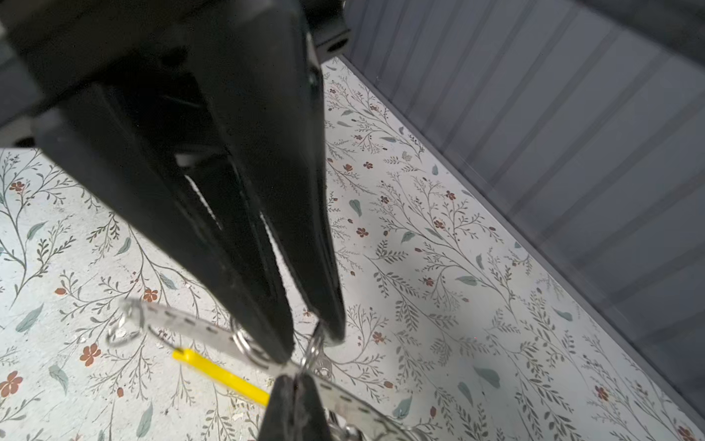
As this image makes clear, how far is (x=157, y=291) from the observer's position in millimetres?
350

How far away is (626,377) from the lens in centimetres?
48.9

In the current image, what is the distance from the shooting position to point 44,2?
0.052 meters

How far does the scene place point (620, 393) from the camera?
47.2 cm

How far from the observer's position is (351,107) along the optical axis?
68.8cm

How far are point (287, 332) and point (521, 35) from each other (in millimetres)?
592

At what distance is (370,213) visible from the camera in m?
0.524

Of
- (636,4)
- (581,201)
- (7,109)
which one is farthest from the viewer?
(581,201)

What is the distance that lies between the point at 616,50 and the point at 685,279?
0.900 feet

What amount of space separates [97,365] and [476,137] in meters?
0.643

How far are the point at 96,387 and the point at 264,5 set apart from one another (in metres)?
0.367

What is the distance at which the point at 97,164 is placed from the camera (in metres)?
0.061

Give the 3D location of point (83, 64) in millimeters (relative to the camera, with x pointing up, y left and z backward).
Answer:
(28, 51, -54)

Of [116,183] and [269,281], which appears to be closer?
[116,183]

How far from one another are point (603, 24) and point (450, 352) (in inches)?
16.84

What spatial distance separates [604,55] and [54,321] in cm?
70.6

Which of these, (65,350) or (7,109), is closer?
(7,109)

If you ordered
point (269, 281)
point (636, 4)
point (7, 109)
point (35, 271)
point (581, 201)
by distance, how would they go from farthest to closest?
point (581, 201) → point (636, 4) → point (35, 271) → point (269, 281) → point (7, 109)

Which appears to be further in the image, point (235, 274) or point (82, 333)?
point (82, 333)

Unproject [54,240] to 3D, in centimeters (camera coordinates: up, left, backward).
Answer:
(-2.3, 35.0, -34.1)

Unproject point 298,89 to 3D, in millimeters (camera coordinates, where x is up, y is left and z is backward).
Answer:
(23, 11, -62)

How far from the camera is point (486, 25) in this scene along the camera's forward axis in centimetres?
57.3

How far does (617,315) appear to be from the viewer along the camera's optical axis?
55.4cm
